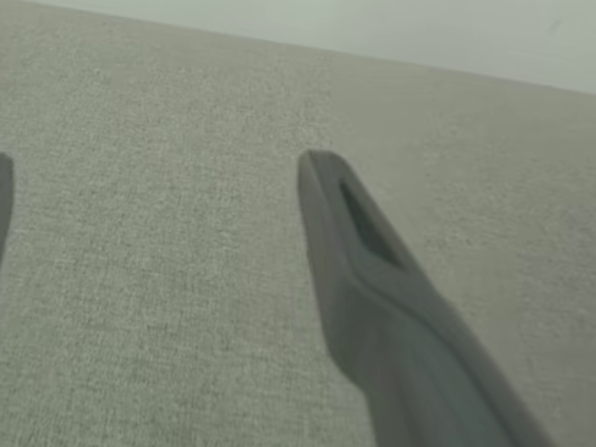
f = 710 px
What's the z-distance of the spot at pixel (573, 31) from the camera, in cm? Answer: Its depth is about 65.3 centimetres.
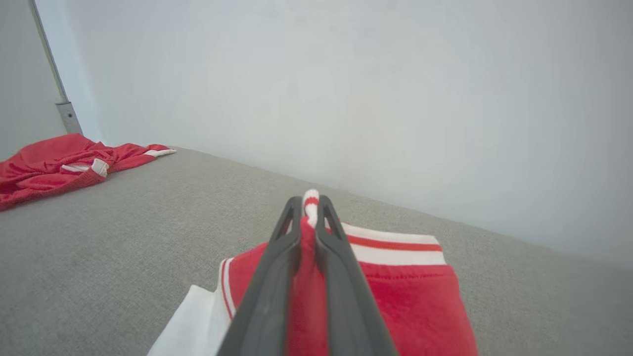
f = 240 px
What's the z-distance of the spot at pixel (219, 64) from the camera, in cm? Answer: Its depth is about 57.4 centimetres.
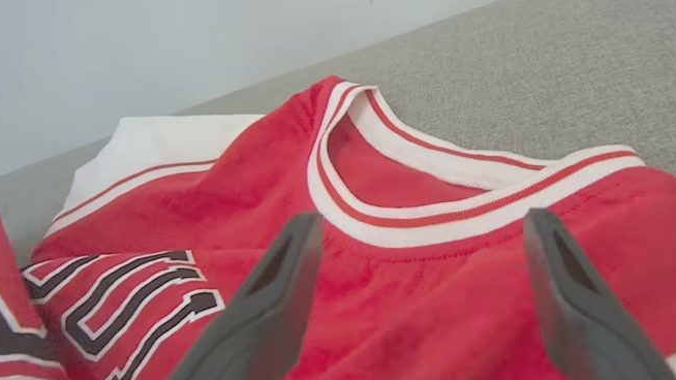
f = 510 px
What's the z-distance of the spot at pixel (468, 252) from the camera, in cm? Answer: Its depth is about 15.9 centimetres.
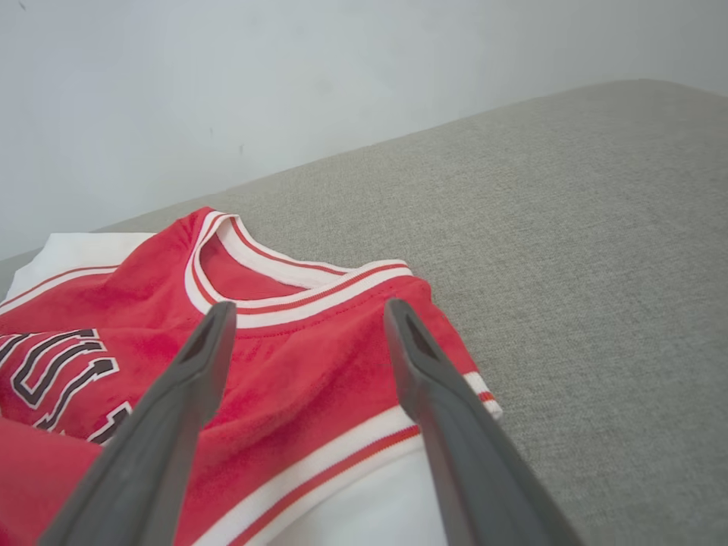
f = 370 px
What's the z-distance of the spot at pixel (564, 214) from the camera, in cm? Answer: Its depth is about 21.9 centimetres.
